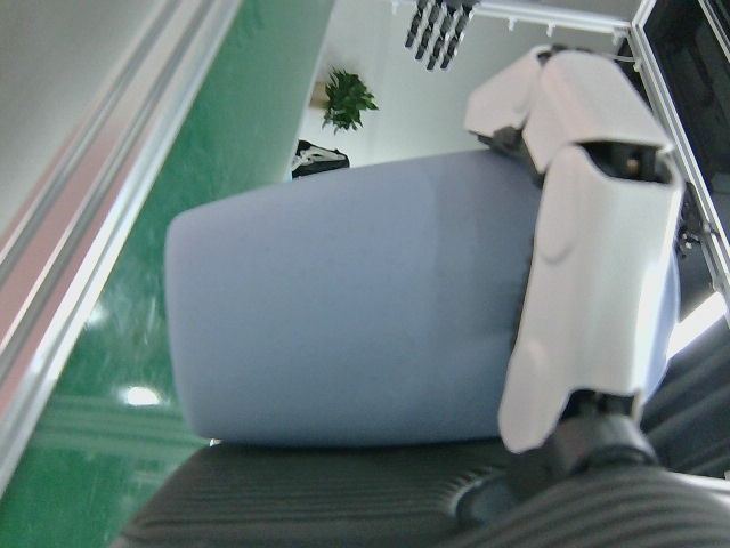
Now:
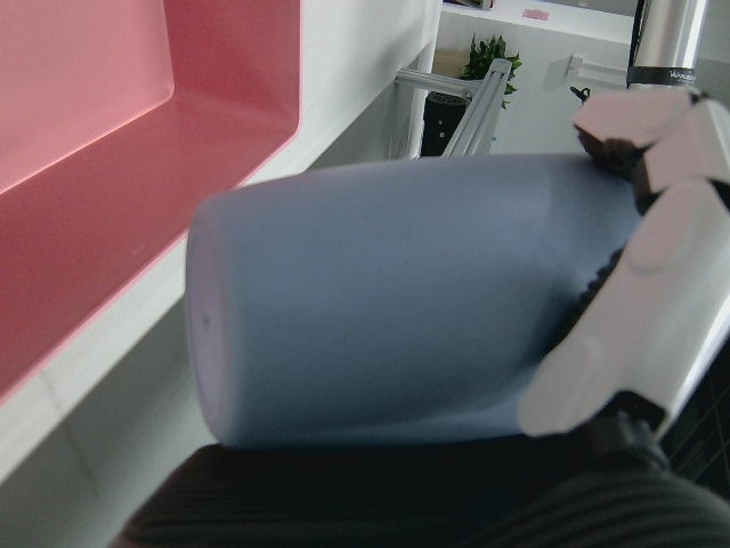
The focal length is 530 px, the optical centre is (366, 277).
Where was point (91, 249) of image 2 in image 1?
out of view
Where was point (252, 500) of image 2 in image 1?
on the gripper
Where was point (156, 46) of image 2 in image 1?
out of view
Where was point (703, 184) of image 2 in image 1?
moved
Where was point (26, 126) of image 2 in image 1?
out of view
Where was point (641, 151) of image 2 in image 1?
on the gripper
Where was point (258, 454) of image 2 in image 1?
on the gripper
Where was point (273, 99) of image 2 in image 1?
out of view
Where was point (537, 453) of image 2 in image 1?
on the gripper
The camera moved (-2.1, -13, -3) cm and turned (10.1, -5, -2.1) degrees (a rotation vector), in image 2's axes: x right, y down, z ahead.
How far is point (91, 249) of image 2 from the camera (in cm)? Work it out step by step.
Match in image 1: out of view, so can't triangulate
Estimated depth ~ 30.0 cm
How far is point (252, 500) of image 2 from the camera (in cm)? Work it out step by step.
Match in image 1: it moves with the camera, so can't triangulate
Estimated depth ~ 8.1 cm
